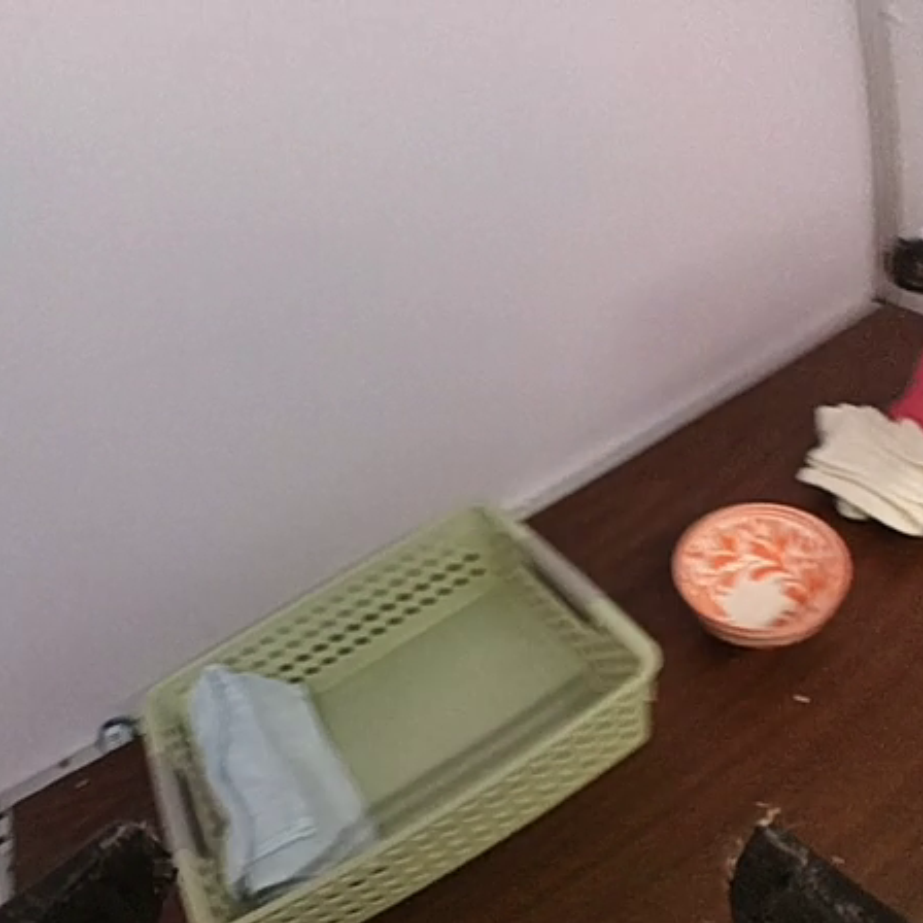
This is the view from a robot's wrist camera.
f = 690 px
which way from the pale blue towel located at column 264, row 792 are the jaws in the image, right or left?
right

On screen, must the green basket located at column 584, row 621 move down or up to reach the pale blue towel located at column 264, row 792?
down

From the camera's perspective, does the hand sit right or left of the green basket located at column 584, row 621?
left

